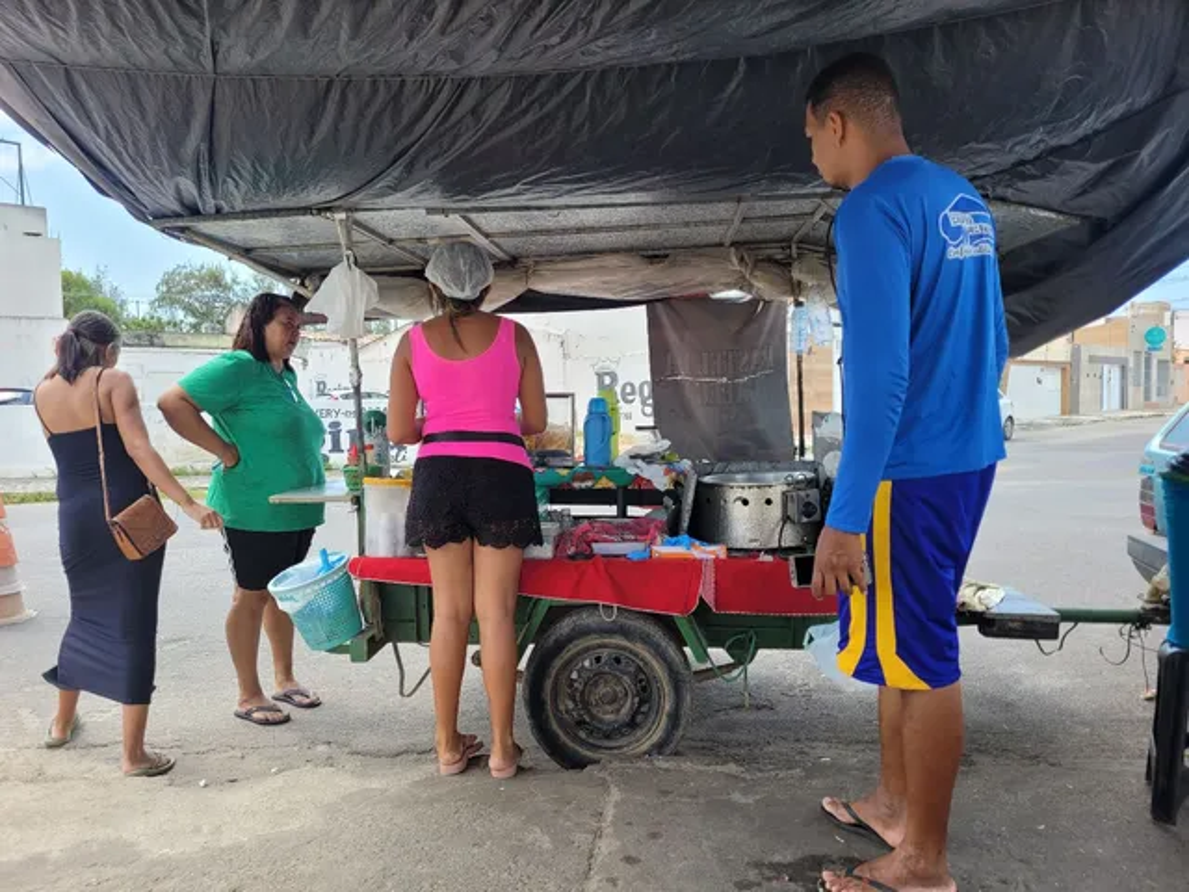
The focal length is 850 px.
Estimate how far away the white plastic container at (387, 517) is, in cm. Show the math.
Endpoints: (387, 477), (387, 556)
Physical span ≈ 33.9 cm
Span in pixels = 556 - 477 = 79 px
Depth = focal length × physical span / span in pixels = 850 × 33.9 / 79 = 364.7 cm
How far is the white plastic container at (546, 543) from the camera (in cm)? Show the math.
Endpoints: (549, 521), (537, 559)
Physical span ≈ 16.5 cm
Span in pixels = √((549 - 537)² + (559 - 521)²) = 40 px
Depth = focal length × physical span / span in pixels = 850 × 16.5 / 40 = 350.6 cm
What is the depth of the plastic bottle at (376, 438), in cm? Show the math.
Endpoints: (374, 409), (381, 475)
Physical span ≈ 32.2 cm
Span in pixels = √((381 - 374)² + (475 - 409)²) = 66 px
Depth = focal length × physical span / span in pixels = 850 × 32.2 / 66 = 414.7 cm
